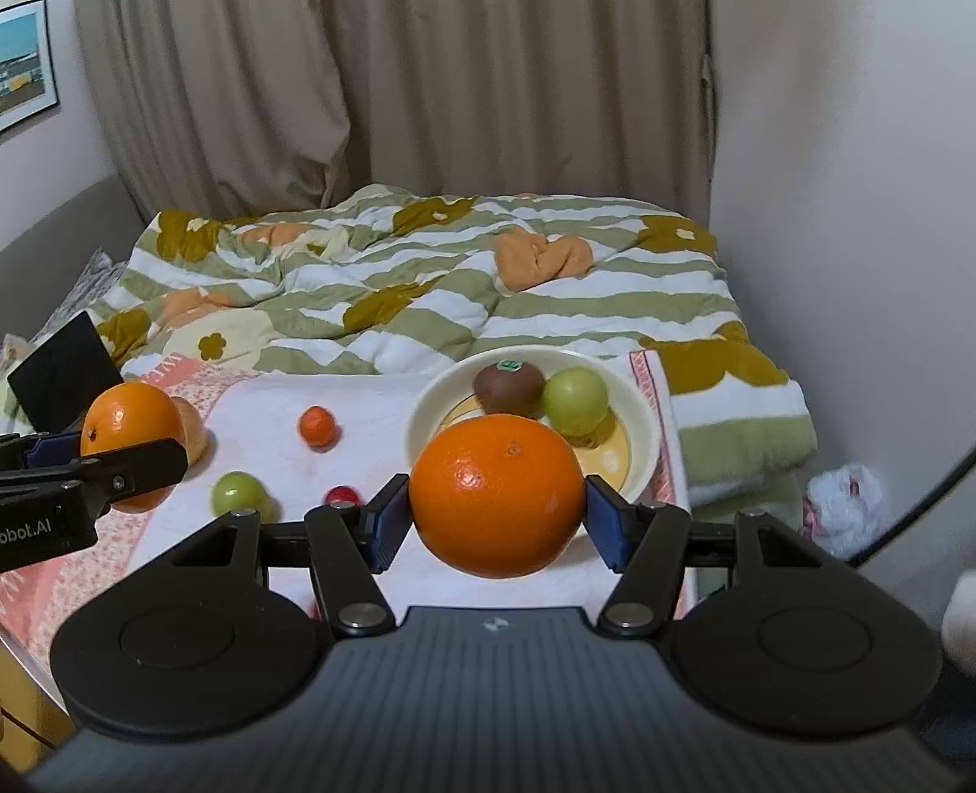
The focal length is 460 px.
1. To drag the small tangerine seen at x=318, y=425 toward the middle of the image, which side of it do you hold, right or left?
right
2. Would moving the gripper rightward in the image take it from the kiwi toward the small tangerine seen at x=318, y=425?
no
